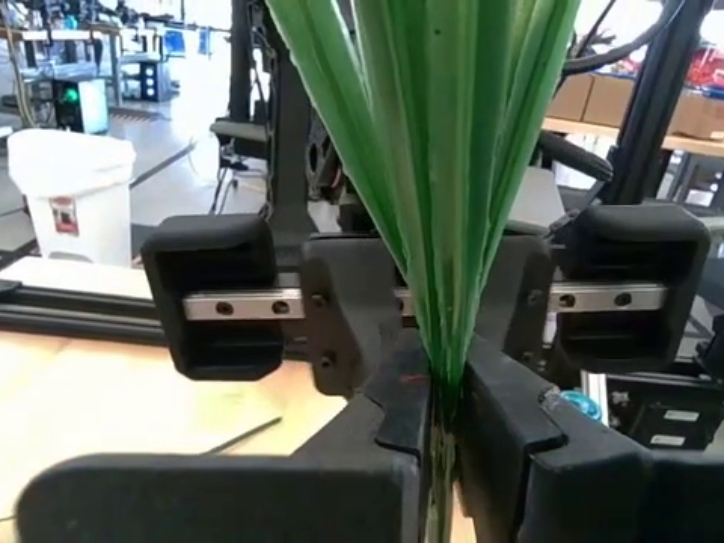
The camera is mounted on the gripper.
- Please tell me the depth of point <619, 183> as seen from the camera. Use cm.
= 47.2
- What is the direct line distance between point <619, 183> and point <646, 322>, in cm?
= 35.2
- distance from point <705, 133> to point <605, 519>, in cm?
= 264.2
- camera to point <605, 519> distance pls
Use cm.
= 4.1
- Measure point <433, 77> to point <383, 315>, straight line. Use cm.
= 8.6
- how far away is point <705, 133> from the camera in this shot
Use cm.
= 209.6
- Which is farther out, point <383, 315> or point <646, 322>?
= point <646, 322>
